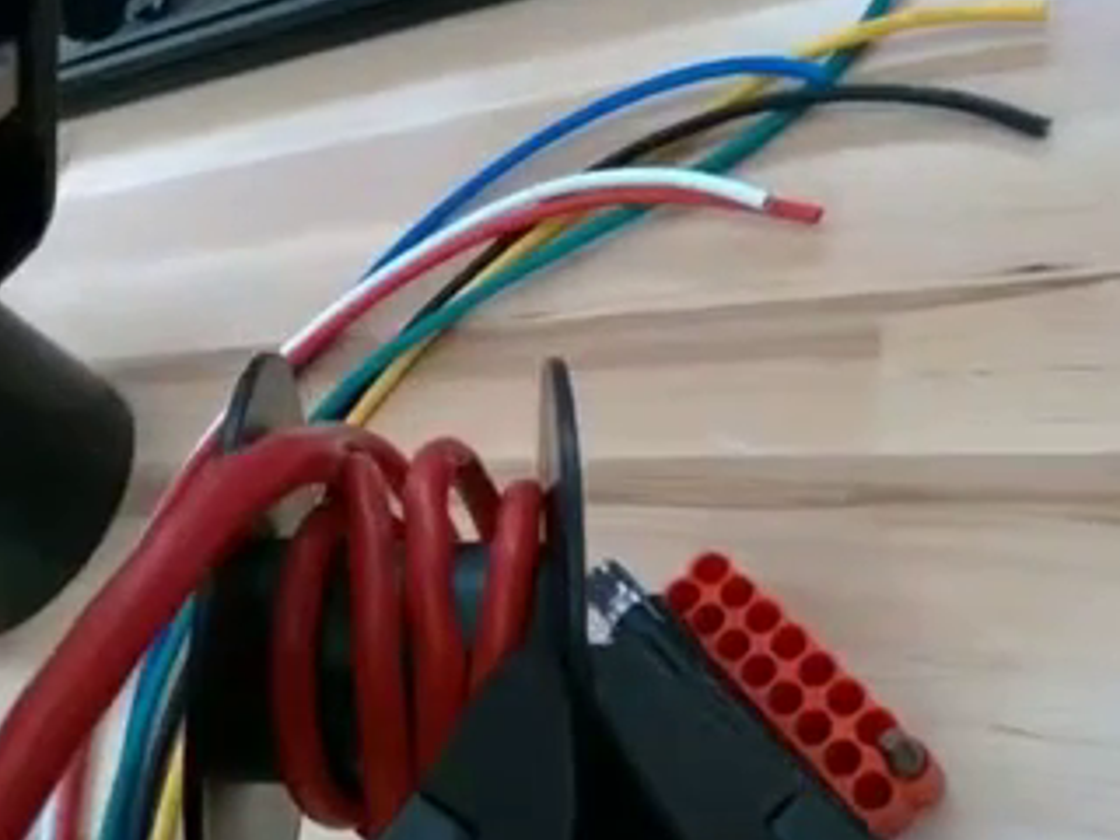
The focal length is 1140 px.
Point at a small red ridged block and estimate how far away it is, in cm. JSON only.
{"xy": [876, 764], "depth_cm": 20.3}
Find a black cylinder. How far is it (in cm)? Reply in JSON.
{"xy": [5, 477], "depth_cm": 33.9}
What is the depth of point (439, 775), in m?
0.075
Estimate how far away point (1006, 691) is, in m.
0.213
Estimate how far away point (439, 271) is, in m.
0.347
